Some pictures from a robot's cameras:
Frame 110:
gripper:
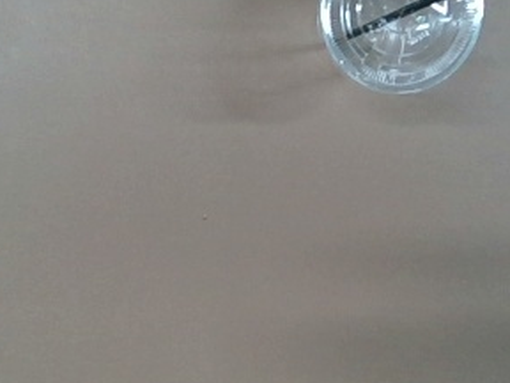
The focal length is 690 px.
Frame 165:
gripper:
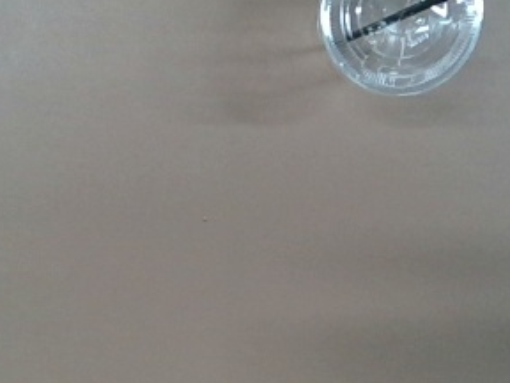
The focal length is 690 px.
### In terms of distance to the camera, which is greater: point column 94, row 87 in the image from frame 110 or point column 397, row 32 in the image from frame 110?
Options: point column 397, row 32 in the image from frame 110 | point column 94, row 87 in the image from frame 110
point column 94, row 87 in the image from frame 110

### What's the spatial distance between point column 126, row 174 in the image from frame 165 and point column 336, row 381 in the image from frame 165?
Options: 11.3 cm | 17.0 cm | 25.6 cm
25.6 cm

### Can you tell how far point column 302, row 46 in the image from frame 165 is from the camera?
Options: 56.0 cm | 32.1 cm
56.0 cm

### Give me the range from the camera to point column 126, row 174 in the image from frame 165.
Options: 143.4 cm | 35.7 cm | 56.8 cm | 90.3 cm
56.8 cm

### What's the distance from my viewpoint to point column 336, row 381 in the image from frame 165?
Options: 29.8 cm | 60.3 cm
60.3 cm

